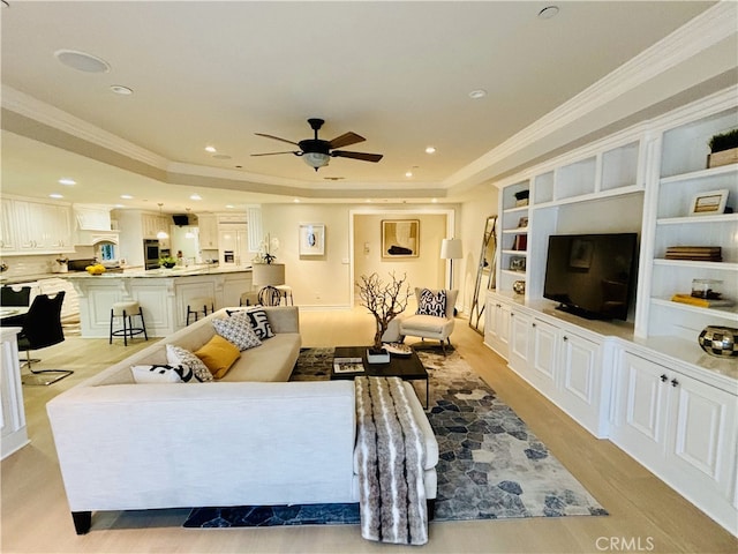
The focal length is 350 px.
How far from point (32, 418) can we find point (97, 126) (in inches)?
113

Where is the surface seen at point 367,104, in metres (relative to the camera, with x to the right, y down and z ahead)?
(-0.02, -1.50, 3.03)

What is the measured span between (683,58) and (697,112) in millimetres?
420

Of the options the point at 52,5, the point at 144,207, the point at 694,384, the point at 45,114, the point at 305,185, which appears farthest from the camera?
the point at 144,207

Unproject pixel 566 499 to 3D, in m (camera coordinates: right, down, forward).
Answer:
(1.22, 1.37, 2.14)

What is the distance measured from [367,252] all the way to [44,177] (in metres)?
6.20

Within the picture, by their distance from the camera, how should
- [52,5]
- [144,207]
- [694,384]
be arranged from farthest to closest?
[144,207] → [694,384] → [52,5]

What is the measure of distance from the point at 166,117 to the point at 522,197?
4.18 m

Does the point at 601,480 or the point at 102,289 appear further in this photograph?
the point at 102,289

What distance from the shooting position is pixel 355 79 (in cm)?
255

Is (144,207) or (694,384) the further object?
(144,207)

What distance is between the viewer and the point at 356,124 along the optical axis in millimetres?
3520

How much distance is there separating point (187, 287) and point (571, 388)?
579 cm

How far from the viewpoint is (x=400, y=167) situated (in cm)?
550

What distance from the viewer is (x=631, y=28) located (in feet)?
6.35

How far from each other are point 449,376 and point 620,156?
279cm

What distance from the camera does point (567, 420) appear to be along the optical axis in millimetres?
3094

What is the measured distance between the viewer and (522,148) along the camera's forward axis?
12.7 ft

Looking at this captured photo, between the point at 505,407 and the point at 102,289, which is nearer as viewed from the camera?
the point at 505,407

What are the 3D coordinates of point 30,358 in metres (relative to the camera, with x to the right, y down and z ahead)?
(-4.57, 1.10, 4.70)

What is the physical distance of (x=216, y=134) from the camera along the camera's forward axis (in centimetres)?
379

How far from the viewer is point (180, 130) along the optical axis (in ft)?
12.1

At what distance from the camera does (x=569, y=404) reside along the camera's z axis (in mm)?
3189
